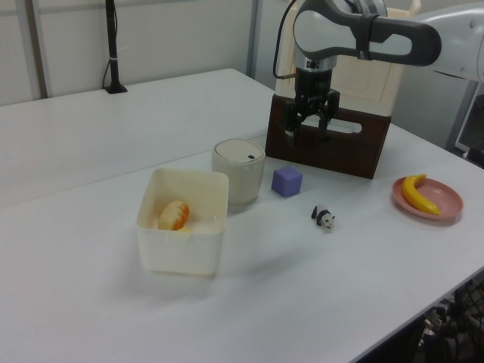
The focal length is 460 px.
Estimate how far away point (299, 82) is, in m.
0.94
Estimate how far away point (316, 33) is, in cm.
74.3
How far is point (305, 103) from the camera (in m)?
0.96
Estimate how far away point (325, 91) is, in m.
0.94
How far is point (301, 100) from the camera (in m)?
0.95
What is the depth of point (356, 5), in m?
0.76
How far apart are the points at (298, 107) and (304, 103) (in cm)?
1.4
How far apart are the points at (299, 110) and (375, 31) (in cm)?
30.4
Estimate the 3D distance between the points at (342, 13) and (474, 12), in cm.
18.6
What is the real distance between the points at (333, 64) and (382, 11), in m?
0.14
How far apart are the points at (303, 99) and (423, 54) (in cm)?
32.8
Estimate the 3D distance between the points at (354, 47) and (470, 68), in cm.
17.0
